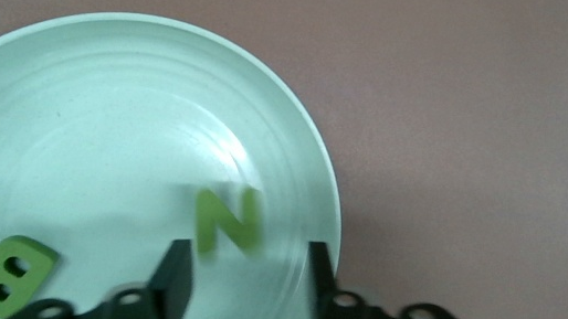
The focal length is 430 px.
1. If this photo were printed as a transparency, would the green plate near column 75, row 135 appear on the left or right when viewed face-down?
A) right B) left
A)
2. Quick one, camera's view: which side of the green letter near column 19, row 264 is closer to the gripper, right or left?
A) left B) right
B)
3. In a 1x2 grid whose cells are indexed by increasing x, which cell contains the green letter, column 0 or column 1?
A) column 1 B) column 0
B)
